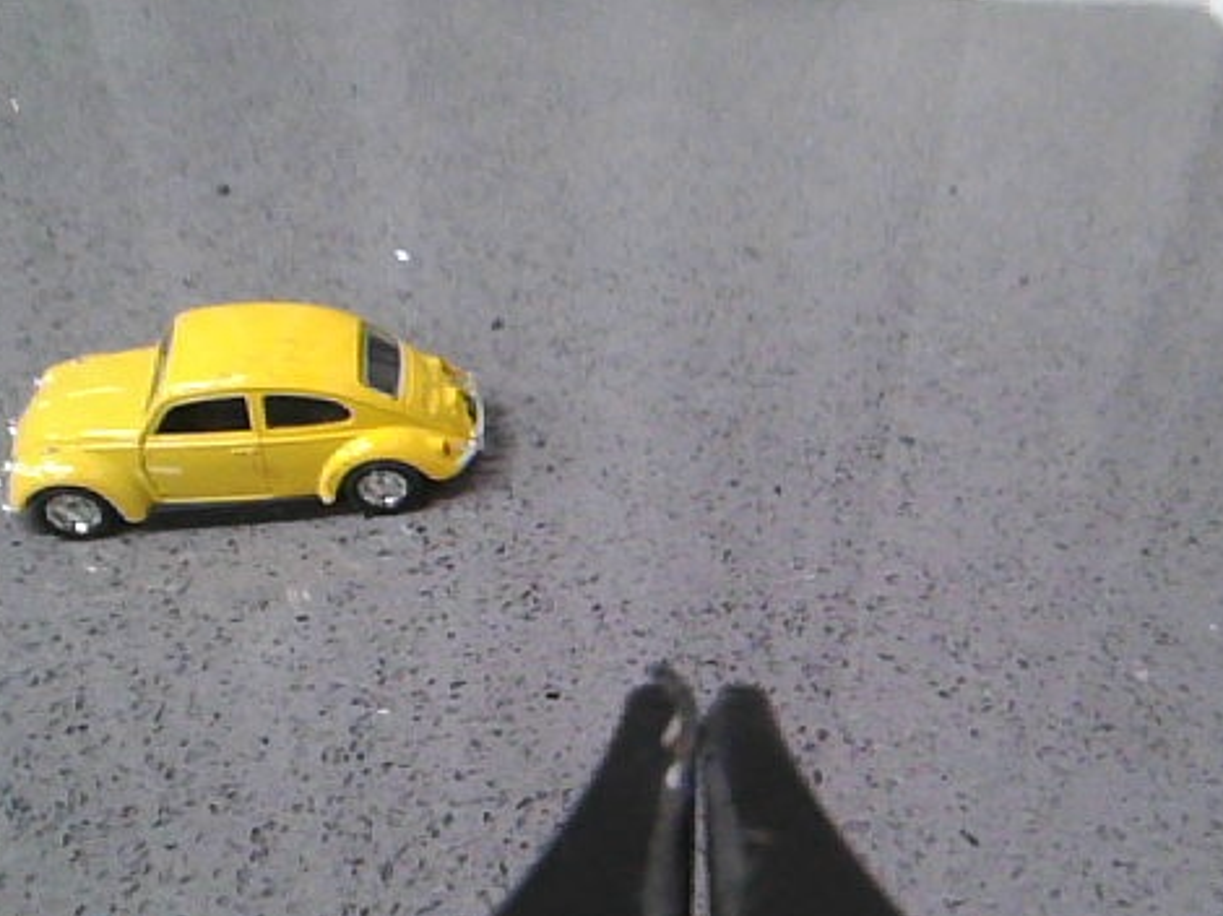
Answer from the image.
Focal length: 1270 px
Grasp planning: width of the car? Reply in plain English. Best guess: 4.8 cm.
how far away is the car from the camera in this shot
Reply in plain English. 29.5 cm or so.
